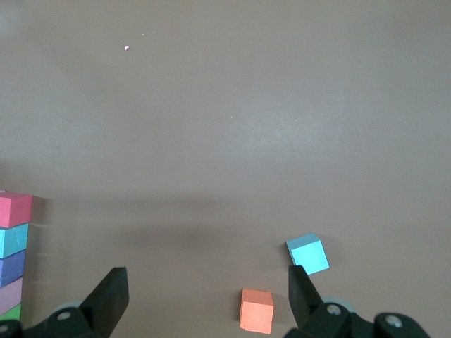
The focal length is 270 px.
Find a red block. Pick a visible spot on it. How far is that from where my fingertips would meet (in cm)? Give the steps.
Where the fingertips would meet: at (209, 269), depth ≈ 16.4 cm
Red block: at (15, 203), depth ≈ 56.1 cm
Forward = object depth − fingertip depth = 56.1 − 16.4 = 39.7 cm
Right of the fingertips ≈ -43.0 cm
Down from the fingertips ≈ 1.1 cm
Total distance = √(forward² + right² + down²) = √(39.7² + (-43.0)² + 1.1²) = 58.5 cm
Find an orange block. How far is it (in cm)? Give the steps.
Pixel: (257, 305)
Edges: (241, 309), (273, 313)
Size in pixels = √((273 − 241)² + (313 − 309)²) = 32 px
Physical size ≈ 6.5 cm
Depth = focal length × physical size ÷ size in pixels = 270 × 6.5 ÷ 32 = 54.8 cm
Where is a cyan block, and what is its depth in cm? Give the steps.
Pixel: (306, 248)
Edges: (301, 236), (314, 272)
Size in pixels = √((314 − 301)² + (272 − 236)²) = 38 px
Physical size ≈ 7.4 cm
Depth = focal length × physical size ÷ size in pixels = 270 × 7.4 ÷ 38 = 52.6 cm
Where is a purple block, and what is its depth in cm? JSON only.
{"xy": [11, 265], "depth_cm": 57.9}
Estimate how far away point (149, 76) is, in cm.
58.7
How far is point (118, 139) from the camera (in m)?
0.59
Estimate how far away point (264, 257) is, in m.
0.59
